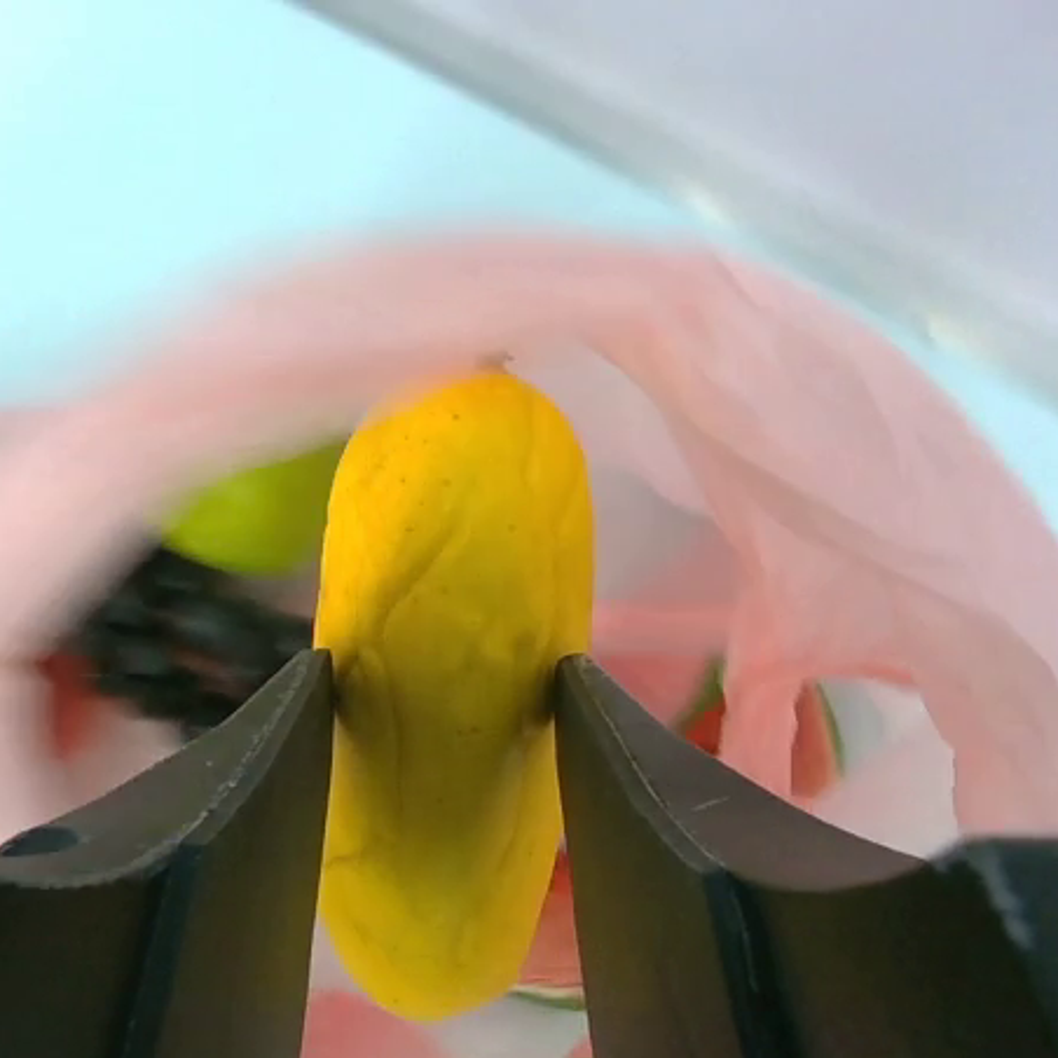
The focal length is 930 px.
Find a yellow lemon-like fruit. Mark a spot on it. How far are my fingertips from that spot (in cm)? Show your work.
Where the fingertips would meet: at (440, 661), depth ≈ 14.9 cm
Yellow lemon-like fruit: at (455, 598), depth ≈ 13.6 cm
Ahead = object depth − fingertip depth = 13.6 − 14.9 = -1.3 cm
Right of the fingertips ≈ 0.2 cm
Down from the fingertips ≈ -1.1 cm
Total distance = √(ahead² + right² + down²) = √((-1.3)² + 0.2² + (-1.1)²) = 1.7 cm
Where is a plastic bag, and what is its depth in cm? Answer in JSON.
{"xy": [850, 539], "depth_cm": 32.0}
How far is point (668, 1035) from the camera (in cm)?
7.5
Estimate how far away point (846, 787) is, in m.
0.310
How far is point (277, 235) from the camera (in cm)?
37.5
